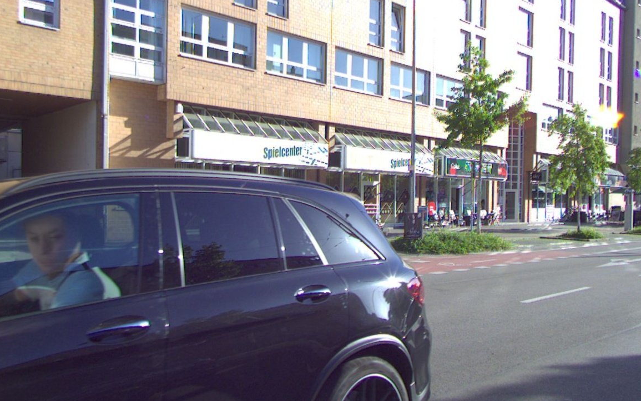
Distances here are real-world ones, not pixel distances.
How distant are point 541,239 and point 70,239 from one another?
25.4 metres

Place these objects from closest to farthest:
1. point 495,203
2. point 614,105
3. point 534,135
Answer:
point 495,203 → point 534,135 → point 614,105

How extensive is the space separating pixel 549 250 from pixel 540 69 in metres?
22.0

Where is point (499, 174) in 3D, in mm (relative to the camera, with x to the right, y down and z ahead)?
(10436, -1459, 33384)

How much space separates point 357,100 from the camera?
83.0 ft

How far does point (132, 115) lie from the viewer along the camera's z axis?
18.3m

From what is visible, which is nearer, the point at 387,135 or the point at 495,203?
the point at 387,135

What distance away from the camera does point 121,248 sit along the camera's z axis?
2355 mm

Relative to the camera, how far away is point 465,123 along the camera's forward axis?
2132cm

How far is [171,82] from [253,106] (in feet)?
11.8

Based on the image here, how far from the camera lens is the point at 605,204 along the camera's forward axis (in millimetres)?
49095

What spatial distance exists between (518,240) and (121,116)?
16.8m

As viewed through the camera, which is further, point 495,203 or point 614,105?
point 614,105

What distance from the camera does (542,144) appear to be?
38.5 m

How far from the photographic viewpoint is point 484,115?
20105 millimetres

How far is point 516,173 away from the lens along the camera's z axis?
3952 centimetres

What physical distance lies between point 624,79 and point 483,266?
1682 inches

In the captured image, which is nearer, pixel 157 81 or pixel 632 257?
pixel 632 257

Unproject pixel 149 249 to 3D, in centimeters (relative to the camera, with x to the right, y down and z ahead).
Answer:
(-80, 22, 251)

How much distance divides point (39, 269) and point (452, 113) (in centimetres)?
2119

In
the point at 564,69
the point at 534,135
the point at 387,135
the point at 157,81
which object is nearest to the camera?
the point at 157,81

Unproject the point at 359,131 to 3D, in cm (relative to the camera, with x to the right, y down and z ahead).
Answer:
(182, -314, 2622)

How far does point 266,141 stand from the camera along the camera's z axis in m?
20.9
